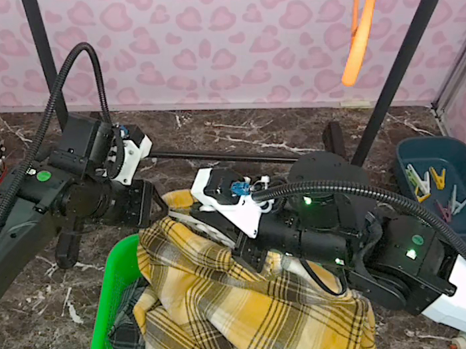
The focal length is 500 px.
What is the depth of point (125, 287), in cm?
86.0
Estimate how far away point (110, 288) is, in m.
0.840
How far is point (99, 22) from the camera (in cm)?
109.5
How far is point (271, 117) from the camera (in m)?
1.219
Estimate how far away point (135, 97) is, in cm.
125.6
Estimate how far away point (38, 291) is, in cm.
93.9
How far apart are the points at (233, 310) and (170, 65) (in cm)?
64.3
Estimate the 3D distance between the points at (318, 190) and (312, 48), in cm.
76.7
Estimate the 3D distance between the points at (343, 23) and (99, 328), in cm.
81.0
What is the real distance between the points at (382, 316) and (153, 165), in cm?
55.6
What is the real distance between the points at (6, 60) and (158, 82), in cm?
36.5
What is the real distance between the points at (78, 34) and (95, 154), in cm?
56.4
